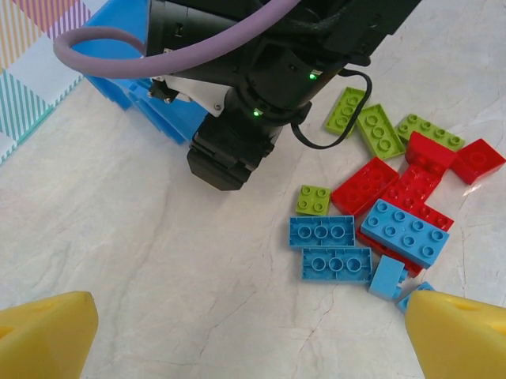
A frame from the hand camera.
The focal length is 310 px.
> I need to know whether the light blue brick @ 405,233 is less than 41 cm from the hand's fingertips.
Yes
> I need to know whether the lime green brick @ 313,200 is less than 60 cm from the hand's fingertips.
Yes
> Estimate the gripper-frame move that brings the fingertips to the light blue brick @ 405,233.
Right: 13.4 cm, then down: 7.6 cm, then forward: 15.3 cm
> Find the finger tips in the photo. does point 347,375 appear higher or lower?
Lower
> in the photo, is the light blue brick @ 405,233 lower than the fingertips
No
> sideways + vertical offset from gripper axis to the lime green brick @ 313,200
Right: 6.7 cm, then down: 7.9 cm
